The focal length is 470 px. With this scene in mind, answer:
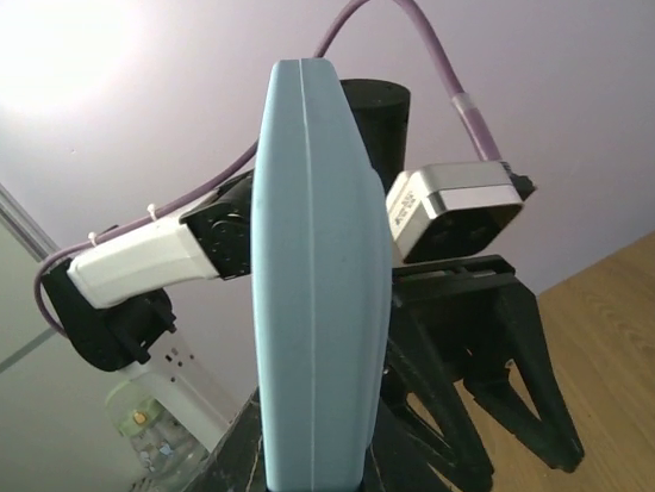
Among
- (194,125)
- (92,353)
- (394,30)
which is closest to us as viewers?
(92,353)

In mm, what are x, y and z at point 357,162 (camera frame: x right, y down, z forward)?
(4, -11, 61)

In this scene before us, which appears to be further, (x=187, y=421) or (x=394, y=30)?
(x=394, y=30)

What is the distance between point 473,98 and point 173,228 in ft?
1.72

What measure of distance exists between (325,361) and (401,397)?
0.17 metres

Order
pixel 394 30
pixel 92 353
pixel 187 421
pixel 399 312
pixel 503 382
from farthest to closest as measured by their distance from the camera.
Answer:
pixel 394 30 > pixel 187 421 > pixel 92 353 > pixel 503 382 > pixel 399 312

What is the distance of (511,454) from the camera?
53.1cm

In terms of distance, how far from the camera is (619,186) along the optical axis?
73.2 centimetres

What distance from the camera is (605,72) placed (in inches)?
26.75

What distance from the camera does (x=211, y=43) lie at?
680 mm

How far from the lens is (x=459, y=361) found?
251mm

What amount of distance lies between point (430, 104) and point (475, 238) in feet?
1.81

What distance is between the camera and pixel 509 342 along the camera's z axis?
0.22 m

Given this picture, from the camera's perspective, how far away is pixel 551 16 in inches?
25.85

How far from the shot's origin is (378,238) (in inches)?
2.33

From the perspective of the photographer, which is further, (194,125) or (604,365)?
(194,125)

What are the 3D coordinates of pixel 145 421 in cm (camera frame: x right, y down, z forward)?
(-35.2, 33.9, 88.5)

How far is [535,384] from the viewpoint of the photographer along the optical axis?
207mm

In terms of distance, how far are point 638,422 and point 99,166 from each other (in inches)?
31.51

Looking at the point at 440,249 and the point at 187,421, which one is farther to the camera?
the point at 187,421

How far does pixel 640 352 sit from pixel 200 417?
1.660 ft

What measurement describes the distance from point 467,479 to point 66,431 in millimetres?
1049

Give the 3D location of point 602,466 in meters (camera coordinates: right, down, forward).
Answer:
(0.270, 0.217, 0.461)
